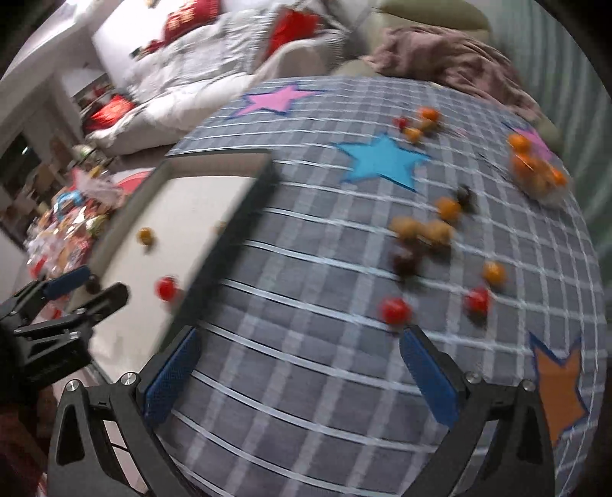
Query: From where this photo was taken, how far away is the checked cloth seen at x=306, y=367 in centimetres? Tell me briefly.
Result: Close to 15.6 cm.
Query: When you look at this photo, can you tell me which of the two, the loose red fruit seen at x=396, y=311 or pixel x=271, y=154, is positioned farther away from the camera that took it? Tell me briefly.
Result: Pixel x=271, y=154 is deeper.
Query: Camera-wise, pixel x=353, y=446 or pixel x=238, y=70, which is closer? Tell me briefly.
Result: The nearer one is pixel x=353, y=446.
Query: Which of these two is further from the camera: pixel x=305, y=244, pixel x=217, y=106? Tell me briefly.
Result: I'd go with pixel x=217, y=106.
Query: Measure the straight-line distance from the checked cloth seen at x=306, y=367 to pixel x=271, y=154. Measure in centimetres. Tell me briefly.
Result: Close to 21.6 cm.
